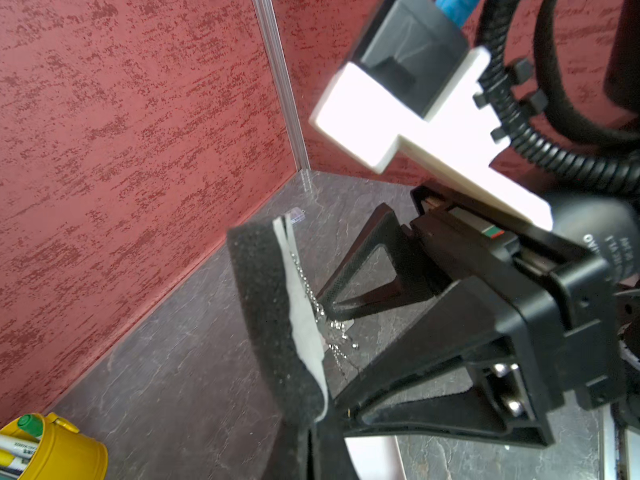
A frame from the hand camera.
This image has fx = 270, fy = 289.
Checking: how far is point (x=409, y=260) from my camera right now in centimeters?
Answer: 16.7 centimetres
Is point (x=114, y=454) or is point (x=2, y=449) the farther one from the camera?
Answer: point (x=114, y=454)
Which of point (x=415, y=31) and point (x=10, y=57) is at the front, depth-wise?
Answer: point (x=415, y=31)
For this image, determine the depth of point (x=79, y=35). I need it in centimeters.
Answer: 39.8 centimetres
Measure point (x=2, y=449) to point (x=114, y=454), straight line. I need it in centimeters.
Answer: 12.7 centimetres
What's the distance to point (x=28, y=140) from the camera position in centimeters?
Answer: 37.7 centimetres
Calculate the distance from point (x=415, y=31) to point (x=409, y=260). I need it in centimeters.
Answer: 11.3 centimetres
